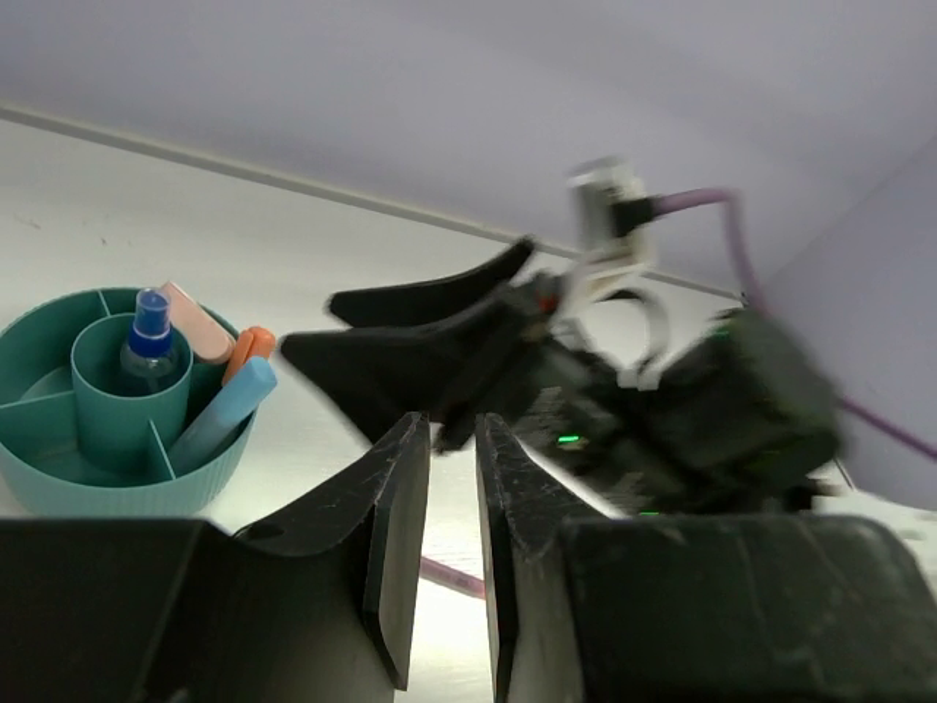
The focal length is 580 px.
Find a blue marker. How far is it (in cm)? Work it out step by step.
Pixel: (252, 384)
Edges: (208, 405), (235, 430)
Size in pixels = √((235 - 208)² + (430 - 405)²) = 37 px
Actual size ≈ 2.2 cm
Distance from the camera = focal length × actual size / size in pixels = 580 × 2.2 / 37 = 34.5 cm
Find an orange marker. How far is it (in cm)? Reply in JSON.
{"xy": [255, 343], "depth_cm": 36.6}
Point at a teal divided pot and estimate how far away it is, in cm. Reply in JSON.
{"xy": [82, 447], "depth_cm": 34.8}
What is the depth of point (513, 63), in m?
0.627
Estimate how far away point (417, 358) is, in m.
0.246
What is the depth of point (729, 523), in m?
0.034
